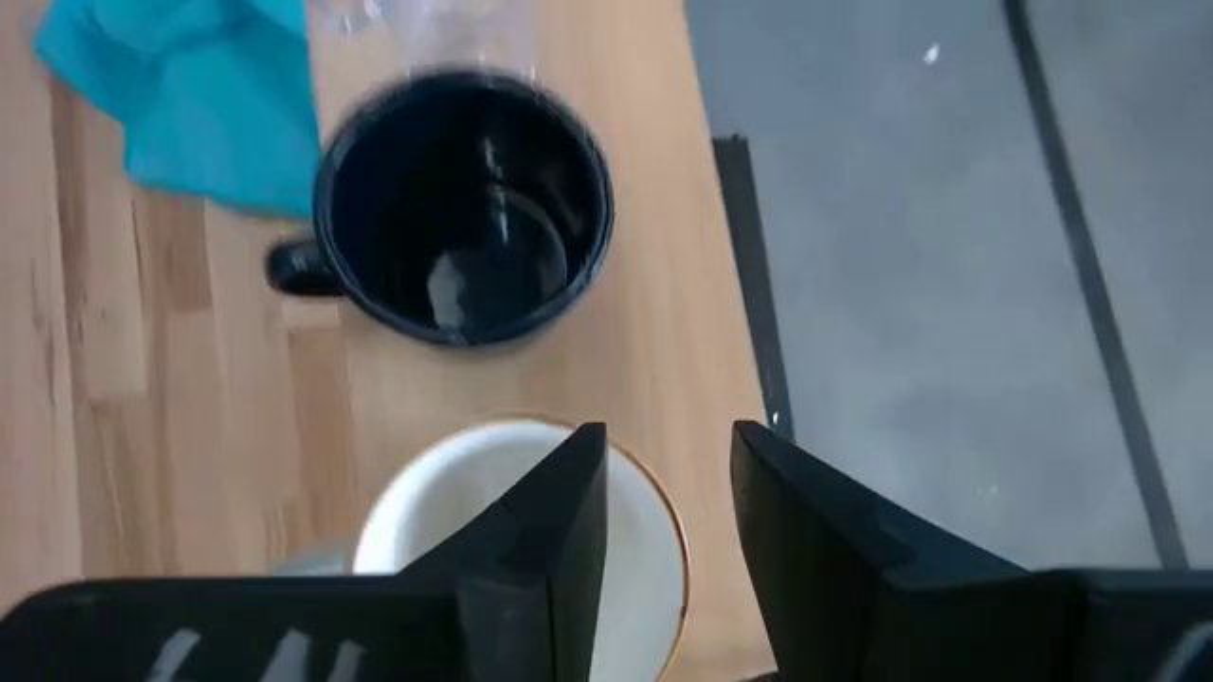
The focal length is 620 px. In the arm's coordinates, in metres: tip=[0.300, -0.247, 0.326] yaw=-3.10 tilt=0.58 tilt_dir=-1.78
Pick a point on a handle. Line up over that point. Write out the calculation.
Handle: at (296, 268)
Where the gripper would land: (556, 459)
Error right in the image ≈ -0.109 m
Error up in the image ≈ 0.067 m
Image right, in the arm's axes = (cos(yaw), sin(yaw)) = (cos(-3.10), sin(-3.10)) = (-0.999, -0.042)
Image up, in the arm's axes = (-sin(yaw), cos(yaw)) = (0.042, -0.999)
Move = error right × image right + error up × image up = -0.109 × (-0.999, -0.042) + 0.067 × (0.042, -0.999) = (0.112, -0.062) m
New position = tip + move = (0.300, -0.247) + (0.112, -0.062) = (0.412, -0.309) m
Length of the move = √(0.112² + (-0.062)²) = 0.128 m
Lined up before moving (within 0.02 m)? 0.128 ≥ 0.02, so no
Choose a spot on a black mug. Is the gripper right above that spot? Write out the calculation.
Black mug: at (465, 205)
Where the gripper would land: (556, 459)
Error right in the image ≈ -0.053 m
Error up in the image ≈ 0.104 m
Image right, in the arm's axes = (cos(yaw), sin(yaw)) = (cos(-3.10), sin(-3.10)) = (-0.999, -0.042)
Image up, in the arm's axes = (-sin(yaw), cos(yaw)) = (0.042, -0.999)
Move = error right × image right + error up × image up = -0.053 × (-0.999, -0.042) + 0.104 × (0.042, -0.999) = (0.057, -0.102) m
New position = tip + move = (0.300, -0.247) + (0.057, -0.102) = (0.357, -0.349) m
Length of the move = √(0.057² + (-0.102)²) = 0.117 m
Lined up (within 0.02 m)? 0.117 ≥ 0.02, so no
